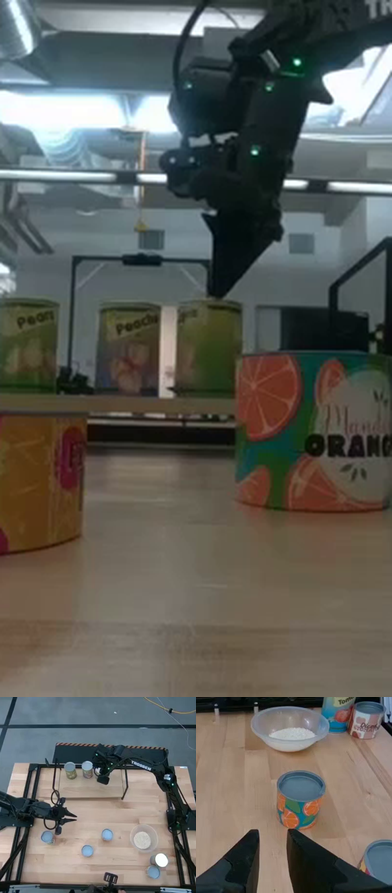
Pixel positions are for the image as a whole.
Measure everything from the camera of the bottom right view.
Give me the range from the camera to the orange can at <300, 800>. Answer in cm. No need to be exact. roughly 30 centimeters
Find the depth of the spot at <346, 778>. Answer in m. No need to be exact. roughly 0.42 meters
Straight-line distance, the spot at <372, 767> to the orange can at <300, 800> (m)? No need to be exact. roughly 0.21 meters
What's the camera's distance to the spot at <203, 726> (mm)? roughly 526 millimeters
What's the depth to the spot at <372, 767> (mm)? roughly 451 millimeters
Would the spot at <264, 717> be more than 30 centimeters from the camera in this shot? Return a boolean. true
